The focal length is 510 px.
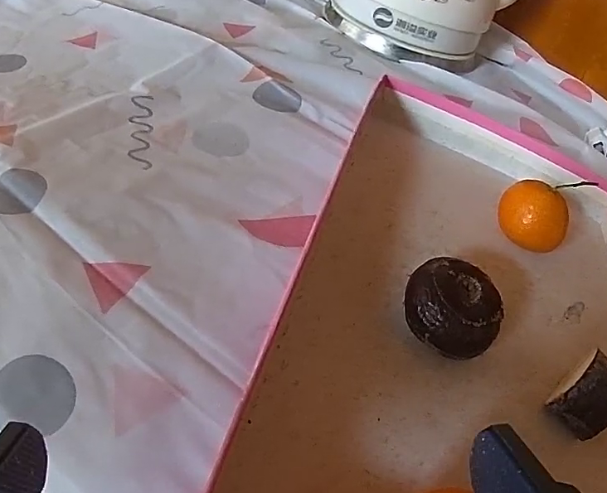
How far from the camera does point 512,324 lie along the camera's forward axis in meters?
0.22

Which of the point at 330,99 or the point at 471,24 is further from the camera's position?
the point at 471,24

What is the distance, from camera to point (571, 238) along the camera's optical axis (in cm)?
28.9

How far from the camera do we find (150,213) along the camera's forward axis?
8.39 inches

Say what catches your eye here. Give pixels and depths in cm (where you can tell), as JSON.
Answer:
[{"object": "pink-rimmed tray", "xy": [270, 358]}, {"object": "dark fruit", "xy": [453, 309], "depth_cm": 18.4}]

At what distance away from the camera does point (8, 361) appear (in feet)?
0.49

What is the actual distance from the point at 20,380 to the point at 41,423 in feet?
0.06

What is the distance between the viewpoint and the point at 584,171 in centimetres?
30.5

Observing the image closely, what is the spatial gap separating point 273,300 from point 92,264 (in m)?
0.07

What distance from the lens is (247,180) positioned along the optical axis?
0.25 metres

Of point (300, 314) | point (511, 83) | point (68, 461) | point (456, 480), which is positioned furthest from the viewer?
point (511, 83)

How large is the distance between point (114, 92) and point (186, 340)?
176 millimetres

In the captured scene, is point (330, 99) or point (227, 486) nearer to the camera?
point (227, 486)

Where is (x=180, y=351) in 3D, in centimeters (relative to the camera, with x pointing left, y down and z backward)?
(4.2, 3.6, -17.0)

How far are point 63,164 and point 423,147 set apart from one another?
208 millimetres

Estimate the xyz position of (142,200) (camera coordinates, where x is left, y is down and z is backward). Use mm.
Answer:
(71, -21, -217)

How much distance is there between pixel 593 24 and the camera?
0.43m

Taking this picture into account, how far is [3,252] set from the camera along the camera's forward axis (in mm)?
177
